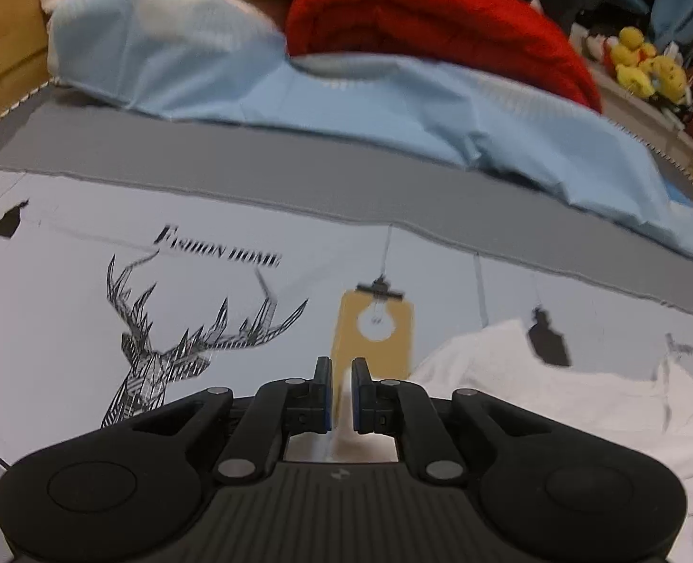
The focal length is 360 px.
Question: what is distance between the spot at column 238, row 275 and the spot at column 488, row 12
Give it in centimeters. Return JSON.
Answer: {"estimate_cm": 47.9}

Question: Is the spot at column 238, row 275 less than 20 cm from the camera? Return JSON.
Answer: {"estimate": false}

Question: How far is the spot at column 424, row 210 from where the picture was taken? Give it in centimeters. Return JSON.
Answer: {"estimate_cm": 38.7}

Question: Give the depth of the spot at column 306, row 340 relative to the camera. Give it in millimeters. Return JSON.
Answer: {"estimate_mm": 265}

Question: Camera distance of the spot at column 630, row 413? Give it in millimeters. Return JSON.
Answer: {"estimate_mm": 254}

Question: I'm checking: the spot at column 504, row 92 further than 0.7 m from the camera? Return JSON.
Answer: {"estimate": false}

